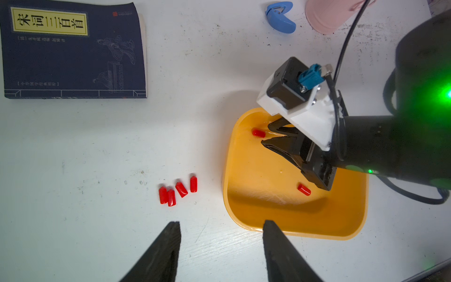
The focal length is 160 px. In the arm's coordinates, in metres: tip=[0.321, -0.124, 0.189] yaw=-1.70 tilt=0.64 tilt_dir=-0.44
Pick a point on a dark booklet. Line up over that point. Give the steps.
Dark booklet: pixel (72, 48)
Where the gripper would land: (200, 186)
Gap right in the picture ≈ -0.193 m
Gap up in the picture ≈ 0.196 m
Picture right, in the arm's axes = (cos(yaw), sin(yaw)) = (cos(-1.70), sin(-1.70)) = (-0.129, -0.992)
Picture up, in the arm's axes = (-sin(yaw), cos(yaw)) = (0.992, -0.129)
Move = gap right · picture right + gap up · picture up = -0.193 · (-0.129, -0.992) + 0.196 · (0.992, -0.129) = (0.219, 0.166) m
Target = tip + move = (0.321, -0.124) + (0.219, 0.166) = (0.540, 0.042) m
Distance to move = √(0.219² + 0.166²) = 0.275 m
Lined up to begin with (within 0.02 m)? 0.275 ≥ 0.02, so no
